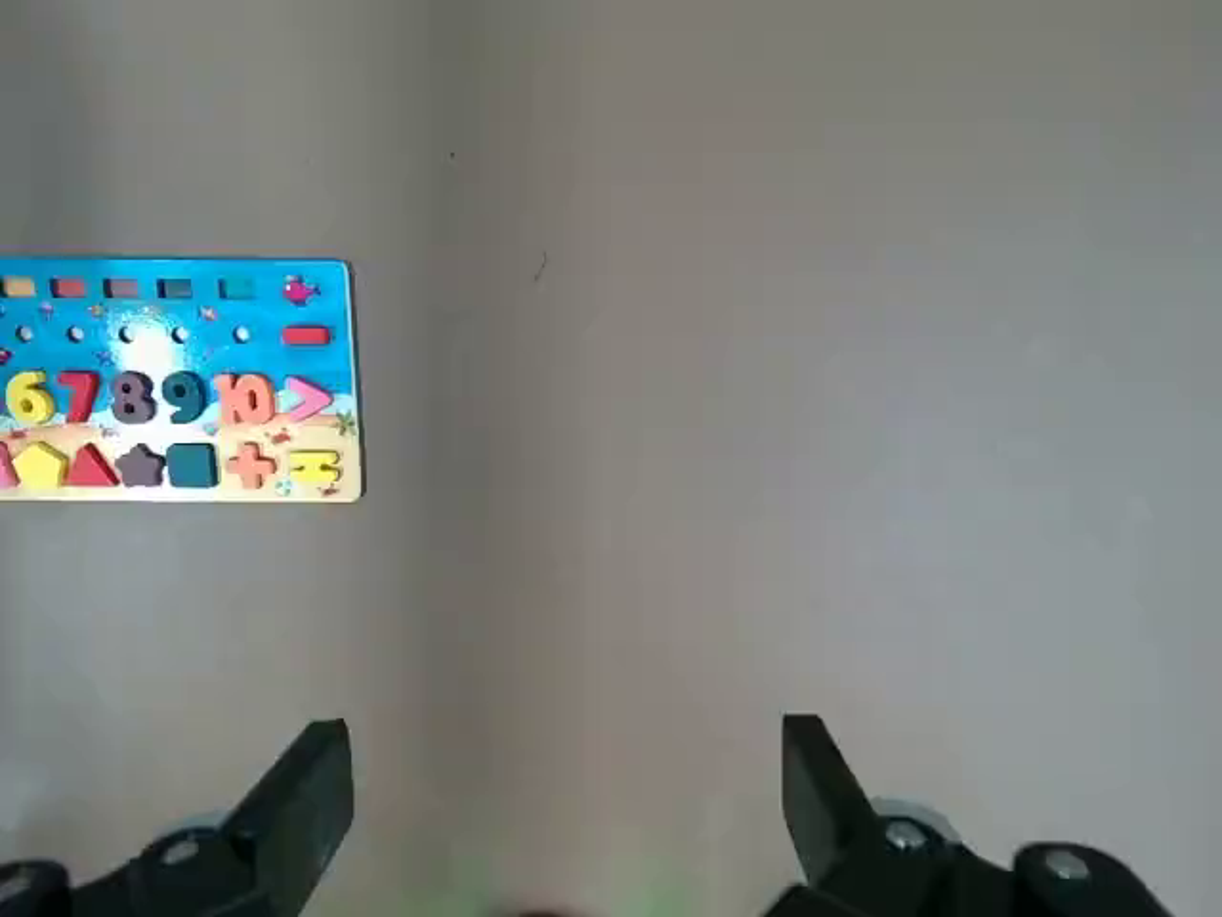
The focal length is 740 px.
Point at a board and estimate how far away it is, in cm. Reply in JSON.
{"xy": [184, 381], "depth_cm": 54.0}
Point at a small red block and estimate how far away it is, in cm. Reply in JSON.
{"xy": [298, 335], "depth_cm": 53.5}
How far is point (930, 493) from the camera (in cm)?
55.8
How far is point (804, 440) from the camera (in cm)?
55.2
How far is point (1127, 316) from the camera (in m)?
0.529
